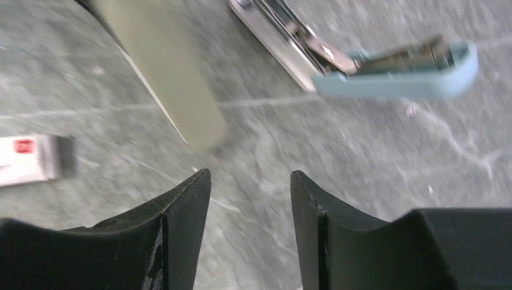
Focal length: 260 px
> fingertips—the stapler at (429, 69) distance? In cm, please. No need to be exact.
11
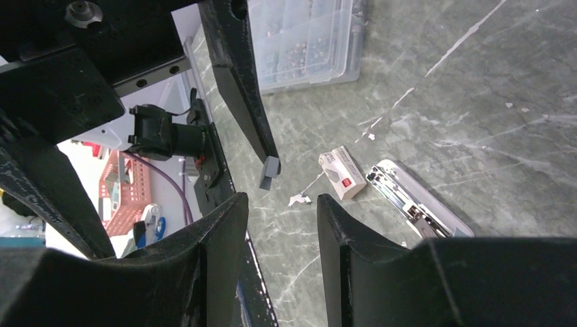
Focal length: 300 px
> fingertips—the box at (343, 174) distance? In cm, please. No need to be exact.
17
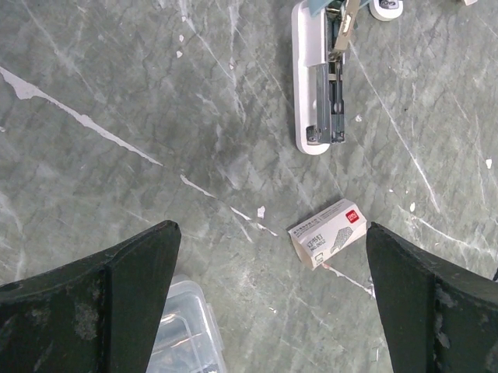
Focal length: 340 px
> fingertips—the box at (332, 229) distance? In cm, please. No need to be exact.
11
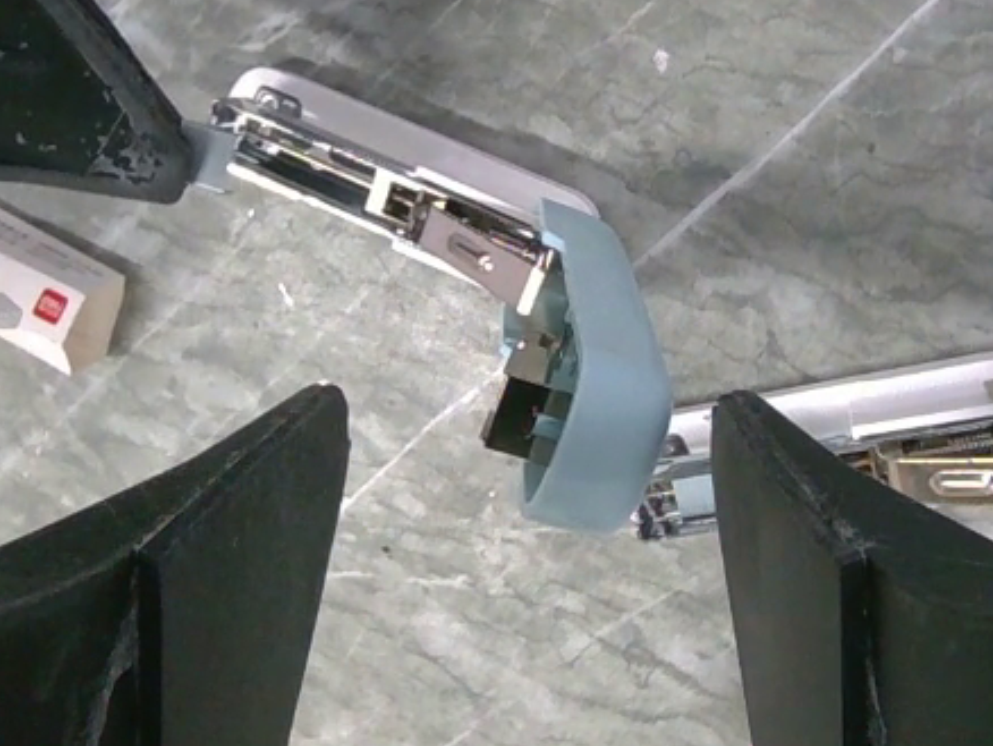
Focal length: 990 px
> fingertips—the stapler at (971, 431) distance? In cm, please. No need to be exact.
11
